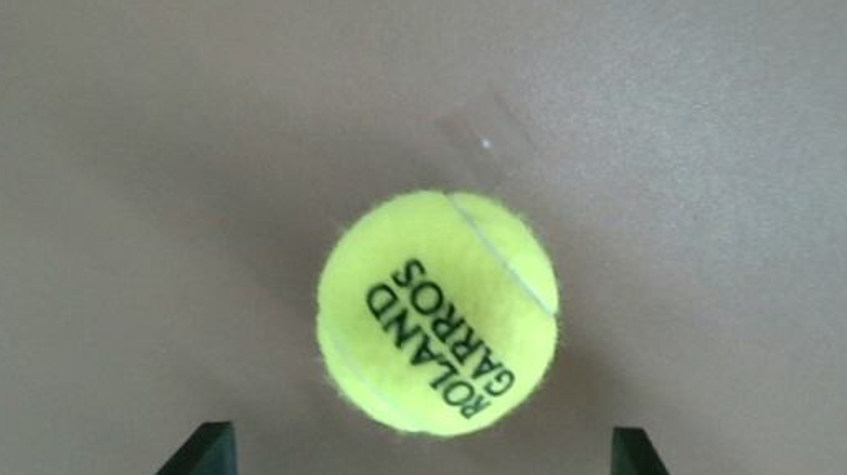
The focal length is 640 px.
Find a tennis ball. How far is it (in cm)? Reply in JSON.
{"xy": [436, 291], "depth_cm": 15.4}
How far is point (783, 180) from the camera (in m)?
0.203
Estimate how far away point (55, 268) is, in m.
0.235
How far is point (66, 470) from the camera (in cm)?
23.7
